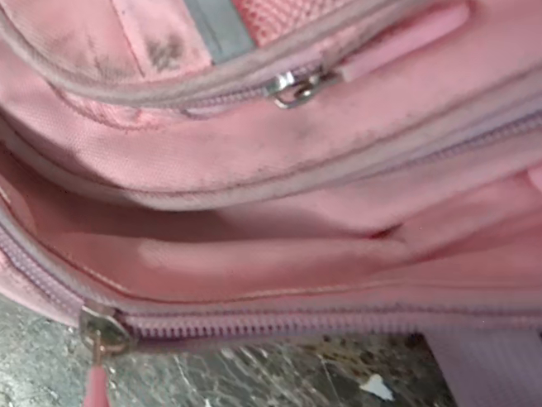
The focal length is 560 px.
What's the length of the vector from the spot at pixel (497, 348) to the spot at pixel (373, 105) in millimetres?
91 mm
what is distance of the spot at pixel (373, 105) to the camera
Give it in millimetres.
130 mm
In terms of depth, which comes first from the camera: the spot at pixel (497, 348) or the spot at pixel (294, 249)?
The spot at pixel (294, 249)
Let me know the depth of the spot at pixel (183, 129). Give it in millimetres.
134 mm
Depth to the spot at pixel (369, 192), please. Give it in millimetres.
138 mm
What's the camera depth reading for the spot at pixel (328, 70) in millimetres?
128 mm
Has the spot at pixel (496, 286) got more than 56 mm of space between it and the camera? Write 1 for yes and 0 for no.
1
